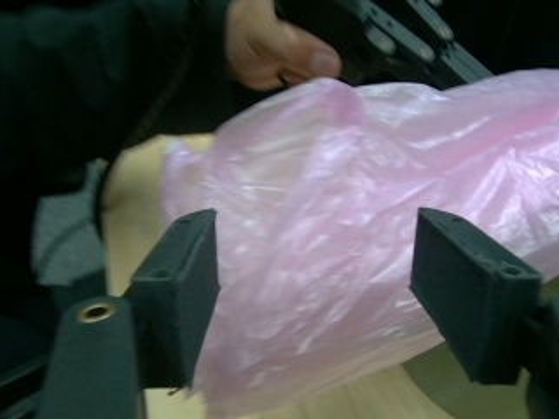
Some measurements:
Work out how far the surface at (544,358) is from the camera's viewpoint. Give it in cm. Digits only. Answer: 6.4
How much more remote from the camera is the surface at (472,37) than the surface at (123,65) in cm? Digits only. Answer: 112.4
Camera-to-surface at (116,35) range in cm? Digits only. Answer: 27.0
Which has the larger distance to the camera, the surface at (23,56) or the surface at (538,313)? Answer: surface at (23,56)
What is the Euclidean distance between the surface at (116,35) and the surface at (123,65) in cm? Digits only. Answer: 2.0
how far is it the surface at (472,37) to the surface at (65,259)
Give it in cm. Digits only. Answer: 161.3
Say the depth of the surface at (65,259). Give it in cm. Digits only. Answer: 118.3
